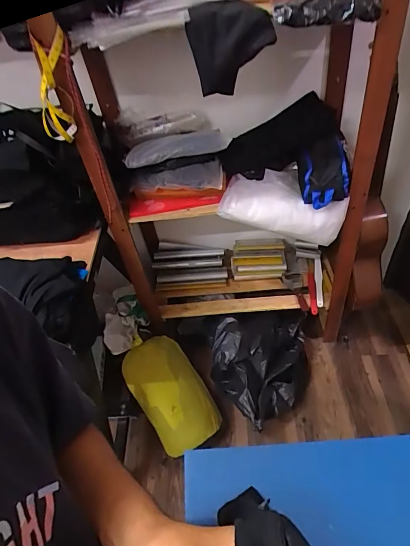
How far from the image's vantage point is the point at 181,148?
1.127m

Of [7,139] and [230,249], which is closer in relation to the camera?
[7,139]

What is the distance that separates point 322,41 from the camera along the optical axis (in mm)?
1115

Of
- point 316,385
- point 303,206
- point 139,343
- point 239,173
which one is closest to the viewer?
point 303,206

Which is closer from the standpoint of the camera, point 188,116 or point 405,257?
point 188,116

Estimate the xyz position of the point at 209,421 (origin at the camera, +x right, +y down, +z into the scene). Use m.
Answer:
(0.017, 0.536, 1.345)

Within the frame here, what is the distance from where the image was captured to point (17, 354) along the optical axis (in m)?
0.273

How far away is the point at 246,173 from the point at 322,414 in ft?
3.349

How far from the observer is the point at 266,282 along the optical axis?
63.21 inches

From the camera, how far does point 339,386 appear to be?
5.152 feet

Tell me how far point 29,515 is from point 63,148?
943 mm

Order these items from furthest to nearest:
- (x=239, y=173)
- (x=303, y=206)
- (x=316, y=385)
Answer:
(x=316, y=385) → (x=239, y=173) → (x=303, y=206)

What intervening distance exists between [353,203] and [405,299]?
960 millimetres

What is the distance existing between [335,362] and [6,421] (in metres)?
1.585

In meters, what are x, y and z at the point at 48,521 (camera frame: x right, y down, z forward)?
(-0.104, 0.165, 0.247)

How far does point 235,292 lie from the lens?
1.635 metres

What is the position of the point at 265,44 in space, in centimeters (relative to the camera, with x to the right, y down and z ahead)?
(13.9, -52.5, 85.6)

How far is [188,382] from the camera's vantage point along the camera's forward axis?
4.511ft

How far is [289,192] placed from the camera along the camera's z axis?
112.2cm

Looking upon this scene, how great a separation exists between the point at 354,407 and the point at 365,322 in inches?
22.13

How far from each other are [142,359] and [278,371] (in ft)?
1.750

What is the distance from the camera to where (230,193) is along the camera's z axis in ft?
3.927

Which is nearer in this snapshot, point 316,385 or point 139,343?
point 139,343
